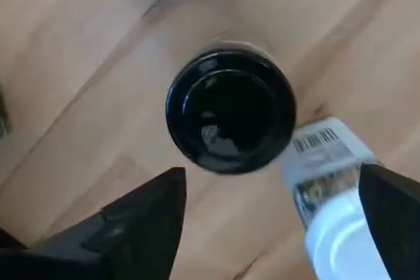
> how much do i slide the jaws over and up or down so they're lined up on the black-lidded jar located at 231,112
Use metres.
left 0.012 metres / up 0.017 metres
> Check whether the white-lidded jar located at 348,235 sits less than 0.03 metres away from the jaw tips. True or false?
false
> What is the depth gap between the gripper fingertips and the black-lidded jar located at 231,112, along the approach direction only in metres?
0.013 metres
